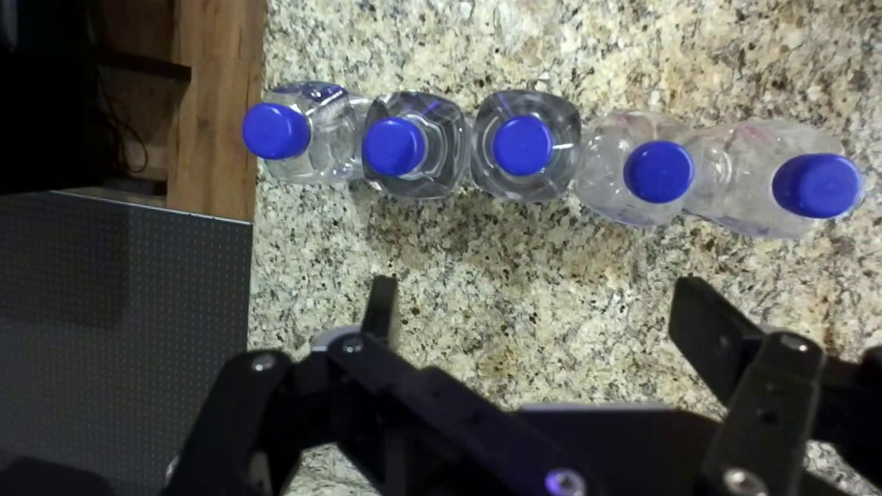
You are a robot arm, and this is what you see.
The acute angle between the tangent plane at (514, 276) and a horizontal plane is 0°.
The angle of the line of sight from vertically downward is 15°.
